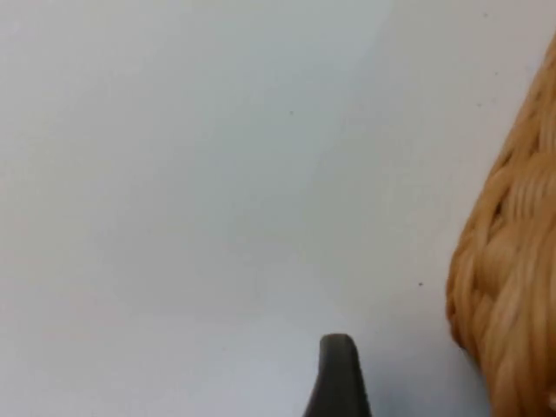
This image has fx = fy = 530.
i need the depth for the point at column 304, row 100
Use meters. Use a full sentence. Seen from the camera, the point at column 304, row 100 lies at a depth of 0.160 m.
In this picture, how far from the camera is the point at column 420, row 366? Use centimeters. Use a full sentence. Relative to the camera, the point at column 420, row 366 sits at a depth of 17.5 cm.
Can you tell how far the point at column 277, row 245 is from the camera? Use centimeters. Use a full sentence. The point at column 277, row 245 sits 15.9 cm from the camera.
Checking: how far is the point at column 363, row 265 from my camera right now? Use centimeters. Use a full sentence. The distance from the camera to the point at column 363, row 265 is 16.7 cm.
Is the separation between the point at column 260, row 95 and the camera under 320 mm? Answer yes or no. yes
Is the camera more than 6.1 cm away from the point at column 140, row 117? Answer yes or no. yes
